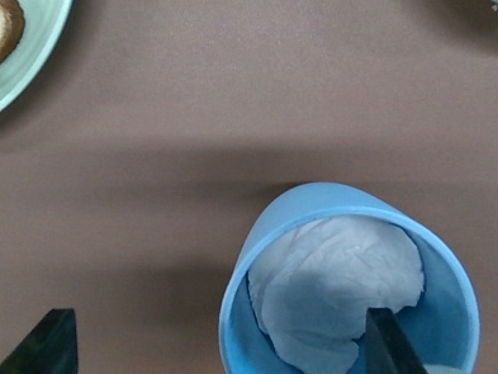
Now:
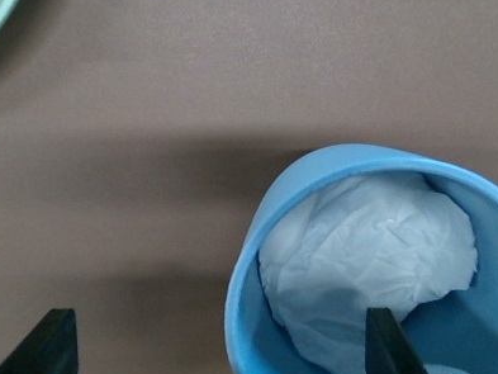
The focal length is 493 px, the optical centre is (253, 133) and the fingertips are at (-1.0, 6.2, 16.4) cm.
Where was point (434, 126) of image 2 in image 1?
[400, 163]
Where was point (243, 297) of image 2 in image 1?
[233, 309]
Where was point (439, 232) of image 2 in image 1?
[396, 258]
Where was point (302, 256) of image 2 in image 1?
[283, 276]
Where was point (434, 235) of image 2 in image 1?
[392, 260]
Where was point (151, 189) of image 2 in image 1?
[156, 205]
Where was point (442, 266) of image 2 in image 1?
[399, 286]
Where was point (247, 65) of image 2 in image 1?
[241, 109]
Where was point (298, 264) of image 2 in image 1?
[280, 282]
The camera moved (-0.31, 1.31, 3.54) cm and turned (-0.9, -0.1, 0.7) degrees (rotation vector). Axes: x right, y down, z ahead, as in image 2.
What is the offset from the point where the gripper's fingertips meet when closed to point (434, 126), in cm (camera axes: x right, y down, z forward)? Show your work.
In image 1: (400, 163)
Lens distortion: small
Corrected for the turn = (400, 163) rotated by (0.9, 0.1, -0.7) degrees = (401, 153)
Disparity in x = 401 - 434 = -33 px
Pixels from centre = 401 - 253 = 148 px
Depth = (focal length * move right - pixels from centre * move ahead) / disparity = (493 * (-0.31) - 148 * 3.54) / (-33) = (-152.83 - 523.92) / (-33) = -676.75 / (-33) = 20.5 cm
Right of the camera = (x - centre x) * depth / focal length = (434 - 253) * 20.5 / 493 = 7.5 cm
Down from the camera = (y - centre y) * depth / focal length = (126 - 133) * 20.5 / 493 = -0.3 cm
From the fingertips = (right, down, depth) - fingertips = (7.5, -0.3, 20.5) - (-1.0, 6.2, 16.4) = (8.5, -6.5, 4.1) cm
Would the fingertips close on that exact spot? no
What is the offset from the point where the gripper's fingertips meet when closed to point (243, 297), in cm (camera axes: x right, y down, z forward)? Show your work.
In image 1: (233, 309)
Lens distortion: small
Corrected for the turn = (233, 309) rotated by (0.9, 0.1, -0.7) degrees = (236, 301)
Disparity in x = 236 - 243 = -7 px, too small to triangulate
Estimated depth ≈ 13.1 cm
Right of the camera = (x - centre x) * depth / focal length = (243 - 253) * 13.1 / 493 = -0.3 cm
Down from the camera = (y - centre y) * depth / focal length = (297 - 133) * 13.1 / 493 = 4.4 cm
From the fingertips = (right, down, depth) - fingertips = (-0.3, 4.4, 13.1) - (-1.0, 6.2, 16.4) = (0.7, -1.8, -3.3) cm
Would the fingertips close on that exact spot? no
